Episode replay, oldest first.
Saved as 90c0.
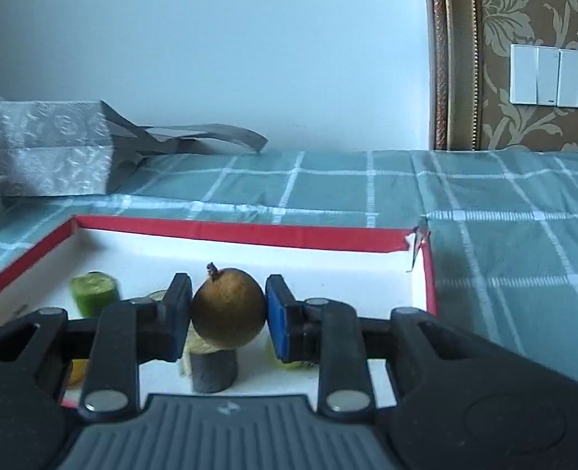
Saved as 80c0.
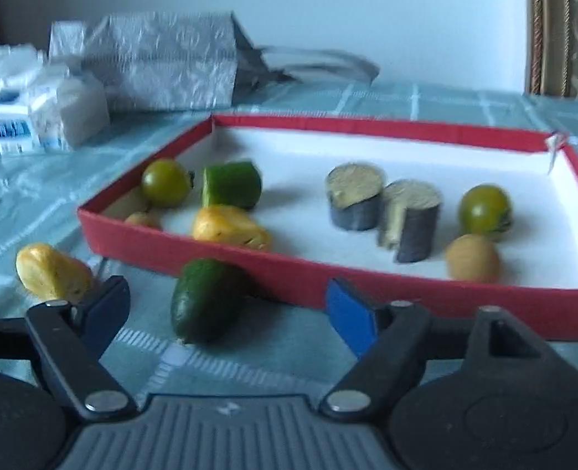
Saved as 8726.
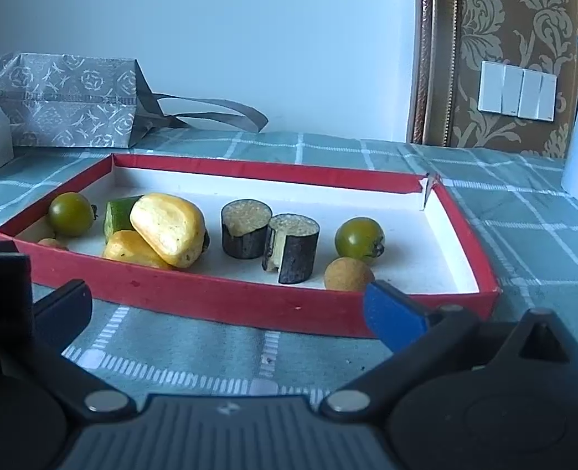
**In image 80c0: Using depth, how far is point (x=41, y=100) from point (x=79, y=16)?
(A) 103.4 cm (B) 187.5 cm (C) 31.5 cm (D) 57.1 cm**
D

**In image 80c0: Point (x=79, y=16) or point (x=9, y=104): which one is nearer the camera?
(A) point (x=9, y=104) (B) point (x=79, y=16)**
A

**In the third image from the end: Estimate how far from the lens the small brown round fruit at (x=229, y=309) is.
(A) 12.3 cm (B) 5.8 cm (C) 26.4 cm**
A

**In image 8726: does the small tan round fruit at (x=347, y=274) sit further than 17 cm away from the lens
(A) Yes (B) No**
A

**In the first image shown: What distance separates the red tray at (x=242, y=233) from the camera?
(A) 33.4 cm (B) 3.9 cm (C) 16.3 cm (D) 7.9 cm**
A

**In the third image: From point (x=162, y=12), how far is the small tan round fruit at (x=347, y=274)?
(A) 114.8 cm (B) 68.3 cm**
B

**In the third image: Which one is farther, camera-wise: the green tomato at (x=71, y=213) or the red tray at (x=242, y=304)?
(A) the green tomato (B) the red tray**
A

